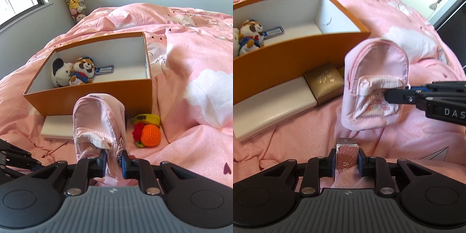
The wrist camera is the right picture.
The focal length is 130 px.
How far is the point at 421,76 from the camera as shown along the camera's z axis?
9.51 inches

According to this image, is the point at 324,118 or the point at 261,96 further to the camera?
the point at 324,118

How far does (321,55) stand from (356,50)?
0.301 ft

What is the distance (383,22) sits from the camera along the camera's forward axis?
0.273 m

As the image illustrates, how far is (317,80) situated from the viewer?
0.720 feet

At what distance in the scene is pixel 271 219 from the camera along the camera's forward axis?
0.114 feet

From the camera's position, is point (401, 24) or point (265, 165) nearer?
point (265, 165)

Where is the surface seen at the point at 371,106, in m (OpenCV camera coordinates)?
(0.027, -0.012, 0.168)

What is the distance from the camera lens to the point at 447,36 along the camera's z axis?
1.323 m

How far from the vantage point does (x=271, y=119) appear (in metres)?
0.182

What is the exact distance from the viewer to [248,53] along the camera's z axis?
107mm

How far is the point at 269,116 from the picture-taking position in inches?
7.17

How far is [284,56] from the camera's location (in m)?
0.154

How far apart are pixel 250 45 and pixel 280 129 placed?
173 mm

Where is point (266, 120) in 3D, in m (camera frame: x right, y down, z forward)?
(-0.129, 0.005, 0.178)

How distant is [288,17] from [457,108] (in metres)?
0.405

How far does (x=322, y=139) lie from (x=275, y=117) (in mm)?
85

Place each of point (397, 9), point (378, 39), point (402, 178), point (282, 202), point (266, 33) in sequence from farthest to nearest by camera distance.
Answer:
point (397, 9), point (266, 33), point (378, 39), point (402, 178), point (282, 202)

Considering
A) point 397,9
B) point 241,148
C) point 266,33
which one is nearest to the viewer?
point 241,148

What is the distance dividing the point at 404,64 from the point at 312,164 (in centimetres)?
14.6

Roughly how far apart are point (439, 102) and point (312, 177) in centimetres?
11.3

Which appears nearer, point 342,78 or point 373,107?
point 373,107

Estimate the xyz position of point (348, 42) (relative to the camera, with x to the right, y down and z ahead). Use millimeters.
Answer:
(-1, -127, 204)
